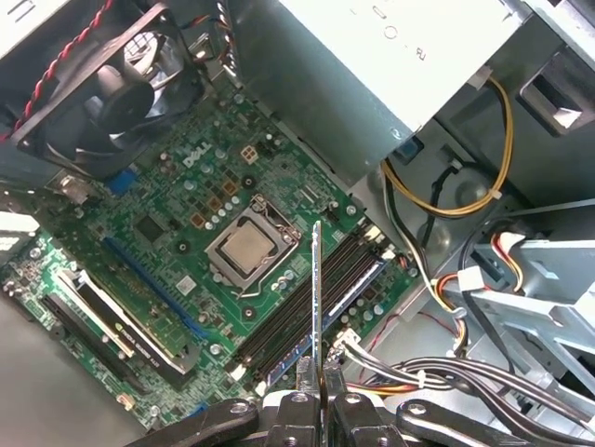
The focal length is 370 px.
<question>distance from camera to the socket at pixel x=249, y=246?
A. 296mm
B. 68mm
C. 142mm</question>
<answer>A</answer>
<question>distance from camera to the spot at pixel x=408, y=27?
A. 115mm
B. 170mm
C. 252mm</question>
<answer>B</answer>
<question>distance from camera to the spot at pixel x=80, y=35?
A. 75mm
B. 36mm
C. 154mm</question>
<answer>C</answer>
